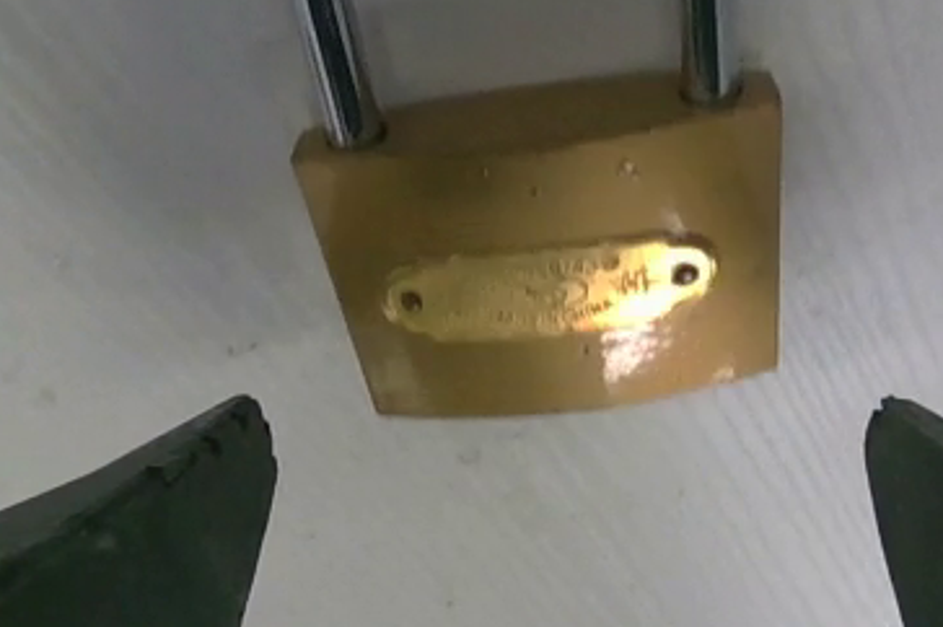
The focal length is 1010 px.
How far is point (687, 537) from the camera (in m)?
0.212
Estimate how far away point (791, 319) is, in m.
0.175
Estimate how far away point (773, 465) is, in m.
0.199
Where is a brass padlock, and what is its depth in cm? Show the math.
Position in the image: (545, 244)
Opposite edges: (313, 65), (733, 50)
Apparent size = √((733 - 313)² + (65 - 50)²) = 420 px
Physical size ≈ 5.5 cm
Distance = focal length × physical size / apparent size = 1010 × 5.5 / 420 = 13.2 cm
